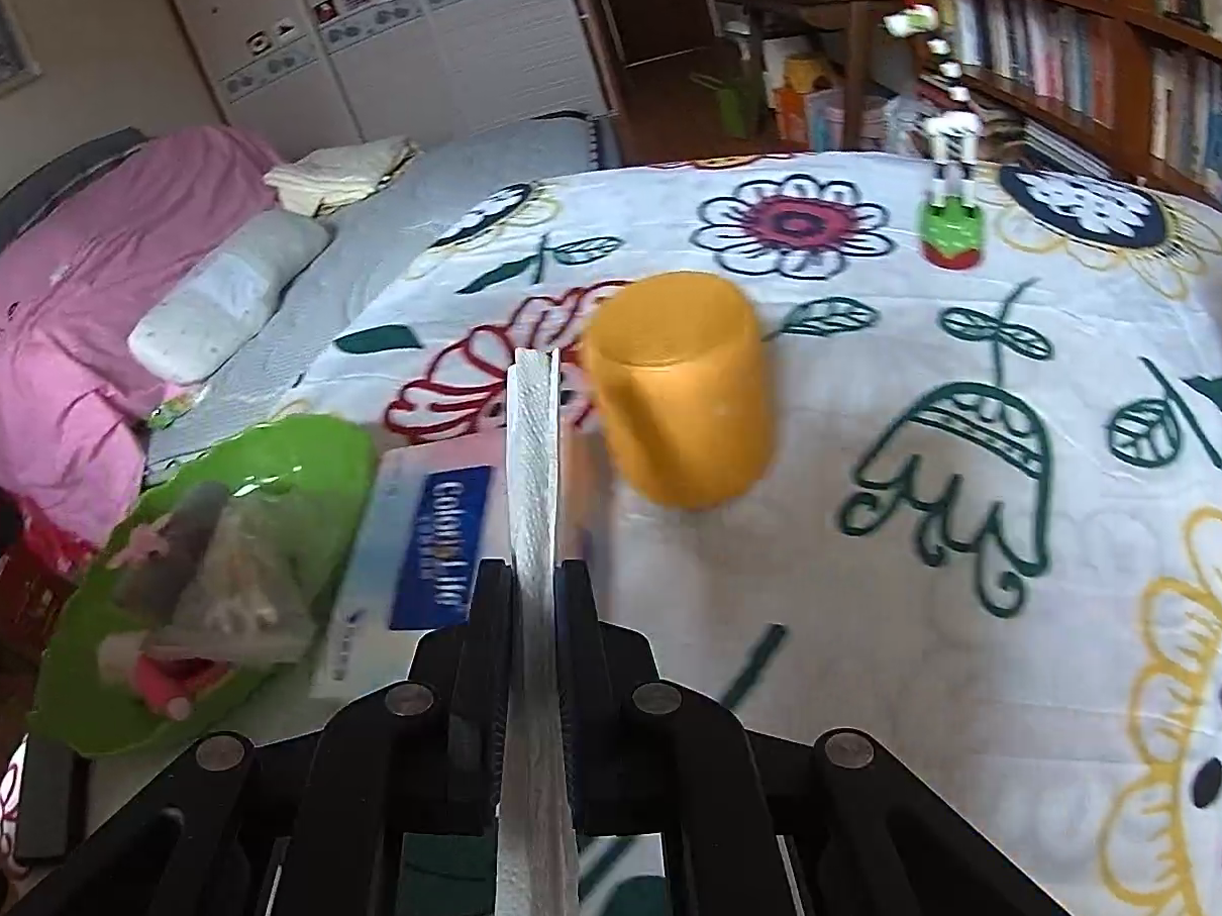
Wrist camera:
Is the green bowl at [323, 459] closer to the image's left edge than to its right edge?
yes
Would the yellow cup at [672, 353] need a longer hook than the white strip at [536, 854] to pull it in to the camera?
yes
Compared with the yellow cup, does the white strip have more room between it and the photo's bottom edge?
no
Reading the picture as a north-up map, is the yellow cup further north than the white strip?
yes
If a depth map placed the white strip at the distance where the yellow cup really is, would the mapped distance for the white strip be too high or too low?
too high
